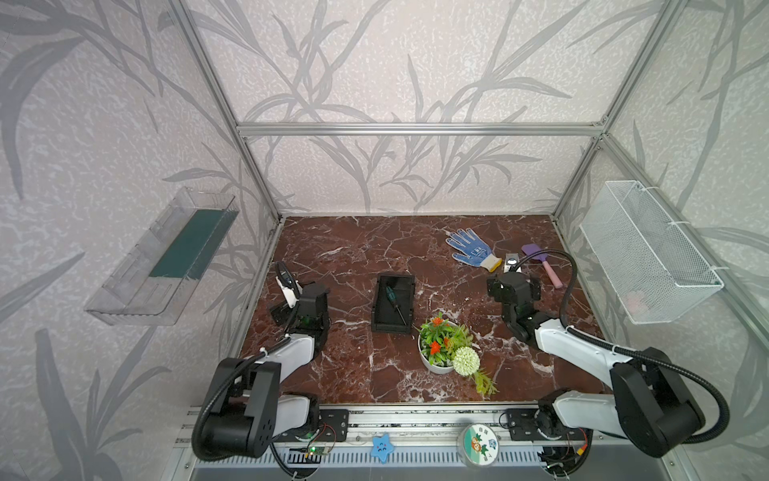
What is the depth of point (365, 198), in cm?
121.7
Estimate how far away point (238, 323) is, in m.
0.982
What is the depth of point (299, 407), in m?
0.615
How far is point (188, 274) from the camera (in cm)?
60.8
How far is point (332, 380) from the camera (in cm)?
82.7
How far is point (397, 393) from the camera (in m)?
0.805
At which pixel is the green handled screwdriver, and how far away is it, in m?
(389, 292), 0.978 m
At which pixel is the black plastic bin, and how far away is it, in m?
(393, 309), 0.960 m
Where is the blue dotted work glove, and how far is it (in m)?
(476, 253), 1.107 m
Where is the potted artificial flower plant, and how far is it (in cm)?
(446, 345), 70.1 cm
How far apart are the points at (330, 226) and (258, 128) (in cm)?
43.3
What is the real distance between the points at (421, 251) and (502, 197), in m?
0.421
